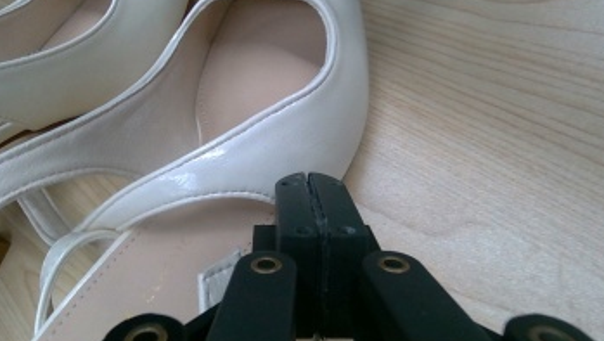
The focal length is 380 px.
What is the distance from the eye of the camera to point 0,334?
0.162m

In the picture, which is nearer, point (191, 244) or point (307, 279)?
point (307, 279)

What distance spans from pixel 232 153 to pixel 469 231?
0.276ft

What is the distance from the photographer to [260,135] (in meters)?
0.117

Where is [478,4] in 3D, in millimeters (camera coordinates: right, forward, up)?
(71, 160, 67)

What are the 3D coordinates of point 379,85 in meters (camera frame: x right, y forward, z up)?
(0.032, 0.158, 0.035)

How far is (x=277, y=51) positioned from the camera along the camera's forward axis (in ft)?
0.575

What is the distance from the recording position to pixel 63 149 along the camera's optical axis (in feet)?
0.353

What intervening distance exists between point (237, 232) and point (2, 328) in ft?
0.423

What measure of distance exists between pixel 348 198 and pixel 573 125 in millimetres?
94

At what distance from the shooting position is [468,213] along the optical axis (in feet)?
0.436

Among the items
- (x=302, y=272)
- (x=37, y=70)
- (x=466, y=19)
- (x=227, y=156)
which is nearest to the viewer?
(x=302, y=272)

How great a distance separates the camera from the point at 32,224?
178 millimetres

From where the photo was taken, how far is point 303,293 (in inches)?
3.09

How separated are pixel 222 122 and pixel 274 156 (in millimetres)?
60

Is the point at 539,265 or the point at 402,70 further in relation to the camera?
the point at 402,70

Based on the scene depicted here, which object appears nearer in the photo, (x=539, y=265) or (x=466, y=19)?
(x=539, y=265)

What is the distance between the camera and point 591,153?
0.429 ft

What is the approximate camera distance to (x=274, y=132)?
0.385 ft

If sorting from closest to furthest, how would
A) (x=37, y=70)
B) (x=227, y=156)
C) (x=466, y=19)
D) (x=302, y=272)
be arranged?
(x=302, y=272) → (x=227, y=156) → (x=37, y=70) → (x=466, y=19)

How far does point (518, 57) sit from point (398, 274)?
0.118m

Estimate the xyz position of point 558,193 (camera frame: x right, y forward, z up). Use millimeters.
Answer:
(84, 129, -8)

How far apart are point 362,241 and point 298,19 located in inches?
5.21
